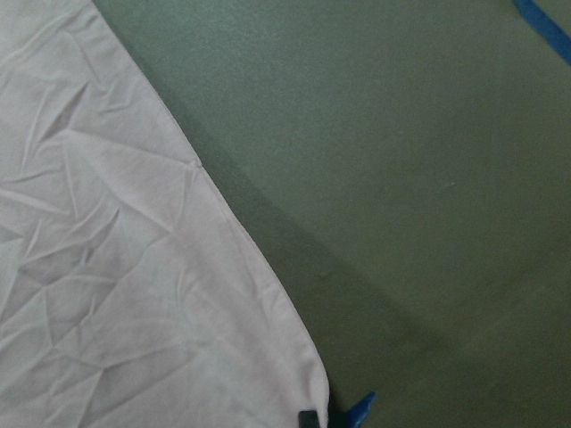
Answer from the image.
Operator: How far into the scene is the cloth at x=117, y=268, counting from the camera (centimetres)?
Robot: 20.3 centimetres.
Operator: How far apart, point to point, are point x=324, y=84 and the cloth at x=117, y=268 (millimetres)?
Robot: 139 millimetres.
